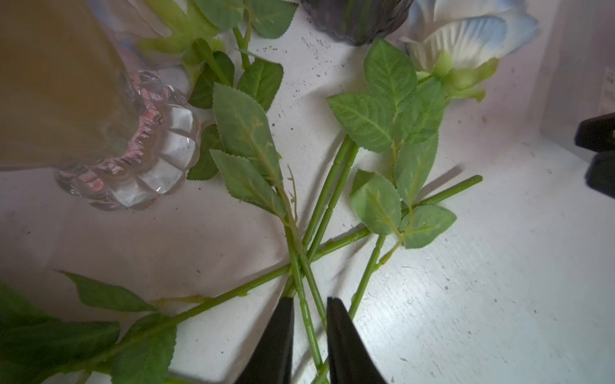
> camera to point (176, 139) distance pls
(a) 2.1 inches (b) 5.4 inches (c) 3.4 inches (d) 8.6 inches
b
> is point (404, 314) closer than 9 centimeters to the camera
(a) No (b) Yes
a
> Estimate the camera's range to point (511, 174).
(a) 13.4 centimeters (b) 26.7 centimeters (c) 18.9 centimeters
c
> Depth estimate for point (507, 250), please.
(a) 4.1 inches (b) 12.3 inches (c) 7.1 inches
c
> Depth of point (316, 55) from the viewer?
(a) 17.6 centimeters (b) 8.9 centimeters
a
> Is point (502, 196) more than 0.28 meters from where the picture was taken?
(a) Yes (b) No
b
